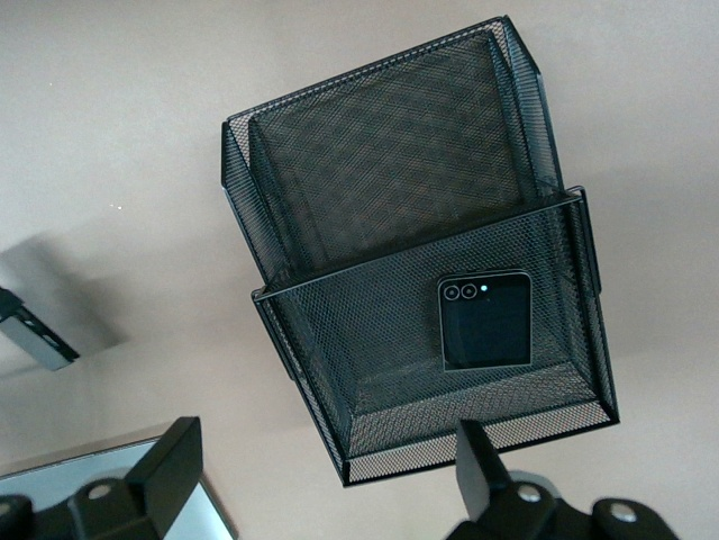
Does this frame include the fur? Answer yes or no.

no

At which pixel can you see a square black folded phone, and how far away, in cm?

485,320, 34.1 cm

